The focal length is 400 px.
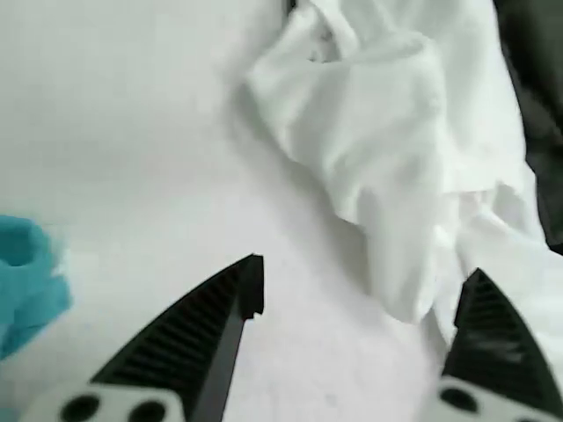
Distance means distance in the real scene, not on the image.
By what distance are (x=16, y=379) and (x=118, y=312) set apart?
6.9cm

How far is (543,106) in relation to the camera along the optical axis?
0.23 metres

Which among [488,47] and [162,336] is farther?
[488,47]

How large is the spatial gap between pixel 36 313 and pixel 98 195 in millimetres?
70

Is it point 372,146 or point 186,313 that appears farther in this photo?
point 372,146

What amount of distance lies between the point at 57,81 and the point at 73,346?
148 mm

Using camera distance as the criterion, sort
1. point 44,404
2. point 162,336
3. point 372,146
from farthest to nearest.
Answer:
point 372,146
point 162,336
point 44,404

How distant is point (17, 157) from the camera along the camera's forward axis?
8.66 inches

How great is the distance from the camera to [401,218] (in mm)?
215

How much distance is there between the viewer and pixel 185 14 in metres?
0.23

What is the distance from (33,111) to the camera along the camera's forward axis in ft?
0.72

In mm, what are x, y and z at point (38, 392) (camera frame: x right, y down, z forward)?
(-137, 103, 224)

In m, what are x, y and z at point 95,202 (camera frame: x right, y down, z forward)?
(-0.103, -0.004, 0.222)

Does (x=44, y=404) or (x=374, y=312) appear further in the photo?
(x=374, y=312)

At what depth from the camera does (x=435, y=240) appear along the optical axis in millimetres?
221

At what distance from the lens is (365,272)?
231mm

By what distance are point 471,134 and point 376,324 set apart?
123 millimetres

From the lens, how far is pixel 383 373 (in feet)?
0.77

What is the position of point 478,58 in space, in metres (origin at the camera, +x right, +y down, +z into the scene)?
(0.115, -0.089, 0.233)

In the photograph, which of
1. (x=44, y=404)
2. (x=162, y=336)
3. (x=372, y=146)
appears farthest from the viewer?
(x=372, y=146)

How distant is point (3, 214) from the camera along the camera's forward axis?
218 mm

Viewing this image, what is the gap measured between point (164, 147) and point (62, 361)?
133mm
